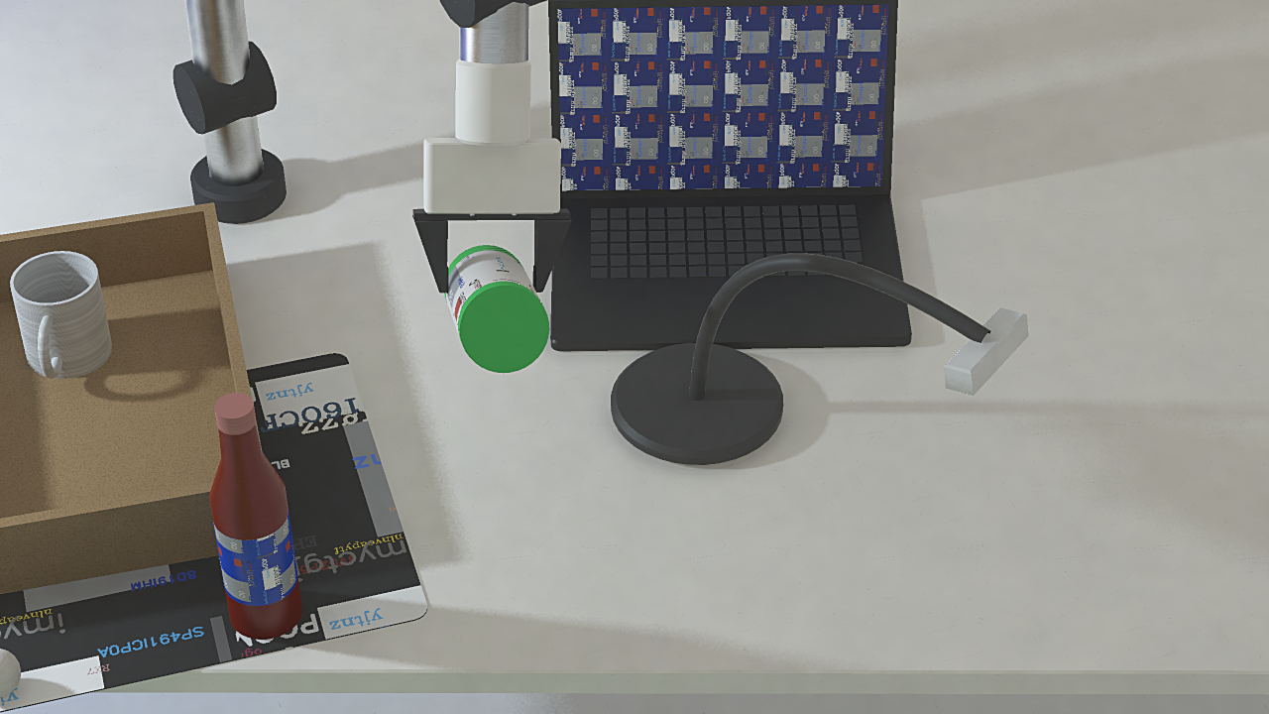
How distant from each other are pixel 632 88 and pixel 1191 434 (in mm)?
636

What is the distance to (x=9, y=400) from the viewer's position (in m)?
2.206

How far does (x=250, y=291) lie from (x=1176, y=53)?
1043 mm

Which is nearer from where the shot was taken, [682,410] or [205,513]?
[205,513]

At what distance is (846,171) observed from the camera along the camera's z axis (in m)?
2.408

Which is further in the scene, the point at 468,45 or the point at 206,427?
the point at 206,427

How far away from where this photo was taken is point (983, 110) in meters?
2.551

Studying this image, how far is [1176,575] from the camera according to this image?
79.98 inches

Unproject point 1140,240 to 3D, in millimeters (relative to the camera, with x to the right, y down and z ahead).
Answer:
(499, -115, 2380)

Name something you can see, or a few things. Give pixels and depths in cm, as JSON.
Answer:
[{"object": "bottle", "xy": [496, 309], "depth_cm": 185.2}, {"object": "laptop", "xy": [723, 170], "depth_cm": 240.7}]

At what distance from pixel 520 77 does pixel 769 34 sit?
509 mm

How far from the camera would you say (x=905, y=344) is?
2256mm

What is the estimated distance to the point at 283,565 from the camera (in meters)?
1.942

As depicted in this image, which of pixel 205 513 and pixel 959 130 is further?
pixel 959 130

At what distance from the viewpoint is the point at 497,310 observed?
1.852 metres

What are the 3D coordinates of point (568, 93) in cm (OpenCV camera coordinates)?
(-6.5, -25.9, 237.0)

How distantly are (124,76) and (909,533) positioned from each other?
1058 mm

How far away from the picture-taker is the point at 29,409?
219.6 cm
